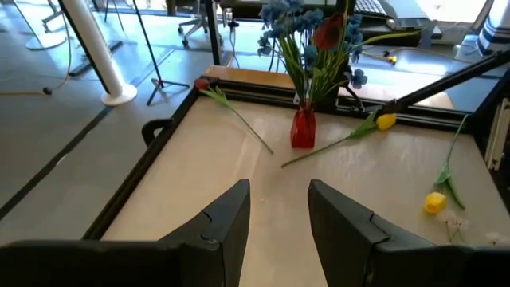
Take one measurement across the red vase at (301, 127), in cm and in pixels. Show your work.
Real size: about 5.0 cm
Edge pixels: (292, 127), (315, 127)
Size in pixels = 315 - 292 = 23 px
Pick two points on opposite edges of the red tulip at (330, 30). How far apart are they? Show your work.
Real size: about 3.1 cm
Edge pixels: (317, 28), (340, 33)
Size in pixels = sqrt((340 - 317)^2 + (33 - 28)^2) = 24 px
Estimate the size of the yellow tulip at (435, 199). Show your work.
Real size: about 3.8 cm
Edge pixels: (435, 192), (435, 213)
Size in pixels = 213 - 192 = 21 px
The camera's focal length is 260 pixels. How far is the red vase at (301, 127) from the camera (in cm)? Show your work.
Distance = focal length * real size / size in pixels = 260 * 5.0 / 23 = 56.5 cm
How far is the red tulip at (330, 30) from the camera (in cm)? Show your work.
Distance = focal length * real size / size in pixels = 260 * 3.1 / 24 = 33.6 cm
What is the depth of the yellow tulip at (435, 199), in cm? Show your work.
Distance = focal length * real size / size in pixels = 260 * 3.8 / 21 = 47.0 cm
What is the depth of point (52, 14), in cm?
293.0
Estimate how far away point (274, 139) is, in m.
0.63
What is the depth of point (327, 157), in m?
0.59
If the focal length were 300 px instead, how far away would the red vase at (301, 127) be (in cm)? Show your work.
Distance = focal length * real size / size in pixels = 300 * 5.0 / 23 = 65.2 cm
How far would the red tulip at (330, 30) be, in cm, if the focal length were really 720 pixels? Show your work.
Distance = focal length * real size / size in pixels = 720 * 3.1 / 24 = 93.0 cm
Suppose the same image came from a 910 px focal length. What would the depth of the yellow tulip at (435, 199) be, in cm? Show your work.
Distance = focal length * real size / size in pixels = 910 * 3.8 / 21 = 164.7 cm
